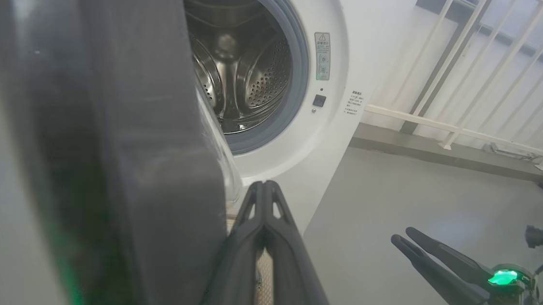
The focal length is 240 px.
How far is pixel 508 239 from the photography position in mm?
1004

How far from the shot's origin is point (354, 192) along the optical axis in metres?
1.009

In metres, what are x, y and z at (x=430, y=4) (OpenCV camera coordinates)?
(0.748, -0.702, 1.093)

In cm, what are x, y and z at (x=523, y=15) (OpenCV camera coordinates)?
(116.6, -63.5, 103.6)

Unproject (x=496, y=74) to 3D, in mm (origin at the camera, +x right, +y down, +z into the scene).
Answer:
(1125, -391, 1158)

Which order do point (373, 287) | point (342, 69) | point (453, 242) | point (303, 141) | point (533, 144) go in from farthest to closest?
point (533, 144), point (453, 242), point (373, 287), point (303, 141), point (342, 69)

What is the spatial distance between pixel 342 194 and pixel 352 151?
0.383m

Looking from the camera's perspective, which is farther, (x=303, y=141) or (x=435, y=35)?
(x=435, y=35)

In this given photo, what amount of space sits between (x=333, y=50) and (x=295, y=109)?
0.123 m

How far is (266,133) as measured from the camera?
1.604 feet

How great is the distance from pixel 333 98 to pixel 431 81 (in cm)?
120.0

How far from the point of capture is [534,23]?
104.8 centimetres

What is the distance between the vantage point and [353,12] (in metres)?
0.357

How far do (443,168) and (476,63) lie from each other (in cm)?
57.8

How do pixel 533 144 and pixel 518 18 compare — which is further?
pixel 533 144

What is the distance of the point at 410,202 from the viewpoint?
103.7cm

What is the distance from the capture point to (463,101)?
1.286 metres

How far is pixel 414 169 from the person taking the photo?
51.09 inches

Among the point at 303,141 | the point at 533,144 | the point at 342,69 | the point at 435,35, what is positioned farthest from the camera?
the point at 533,144

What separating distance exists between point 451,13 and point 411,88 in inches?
15.64

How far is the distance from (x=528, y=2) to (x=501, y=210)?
0.985m

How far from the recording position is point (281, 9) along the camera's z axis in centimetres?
35.3

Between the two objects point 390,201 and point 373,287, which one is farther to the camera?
point 390,201
